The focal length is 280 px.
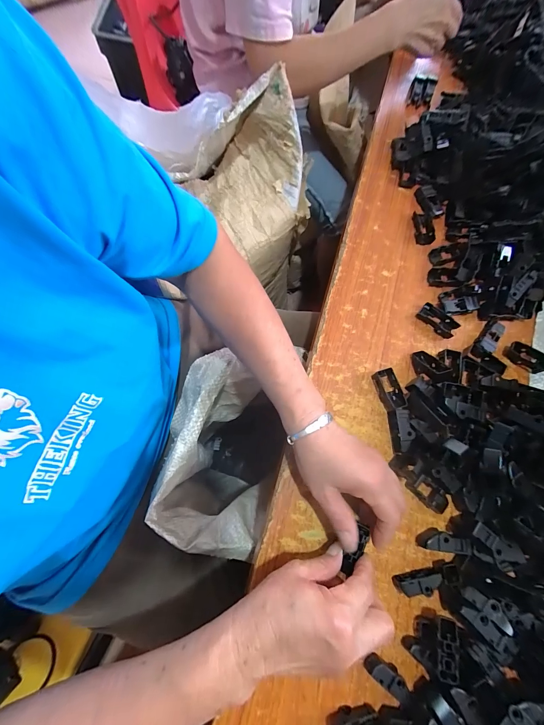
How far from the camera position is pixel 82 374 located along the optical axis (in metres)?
0.229

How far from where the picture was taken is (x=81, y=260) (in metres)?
0.184

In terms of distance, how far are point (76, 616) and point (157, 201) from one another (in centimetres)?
48.1

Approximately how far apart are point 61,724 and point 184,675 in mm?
85

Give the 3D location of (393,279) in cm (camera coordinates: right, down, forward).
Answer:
(17.5, -11.9, 41.2)

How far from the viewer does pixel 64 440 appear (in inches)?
9.28

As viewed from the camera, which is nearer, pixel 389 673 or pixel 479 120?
pixel 389 673

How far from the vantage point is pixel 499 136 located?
17.20 inches

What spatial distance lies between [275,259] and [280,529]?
0.434 meters

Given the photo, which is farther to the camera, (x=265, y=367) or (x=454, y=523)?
(x=454, y=523)

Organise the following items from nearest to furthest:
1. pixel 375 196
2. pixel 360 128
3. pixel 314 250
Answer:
pixel 375 196 < pixel 360 128 < pixel 314 250

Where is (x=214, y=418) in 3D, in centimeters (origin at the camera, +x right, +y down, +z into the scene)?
(-9.3, 9.1, 45.8)

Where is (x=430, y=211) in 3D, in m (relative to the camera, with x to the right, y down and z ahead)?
(0.243, -0.231, 0.439)

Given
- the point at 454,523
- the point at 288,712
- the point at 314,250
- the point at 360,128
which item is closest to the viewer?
the point at 288,712

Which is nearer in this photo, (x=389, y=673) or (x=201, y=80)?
(x=389, y=673)

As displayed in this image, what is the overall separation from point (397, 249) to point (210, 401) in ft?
1.149

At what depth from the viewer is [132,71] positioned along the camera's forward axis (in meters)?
0.871

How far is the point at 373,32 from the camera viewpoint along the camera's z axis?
0.434 metres

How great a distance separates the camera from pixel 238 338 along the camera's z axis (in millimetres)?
292

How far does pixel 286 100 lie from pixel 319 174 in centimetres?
25.3

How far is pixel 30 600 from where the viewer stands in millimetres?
343

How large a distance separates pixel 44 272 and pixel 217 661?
11.55 inches

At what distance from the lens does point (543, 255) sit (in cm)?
39.2
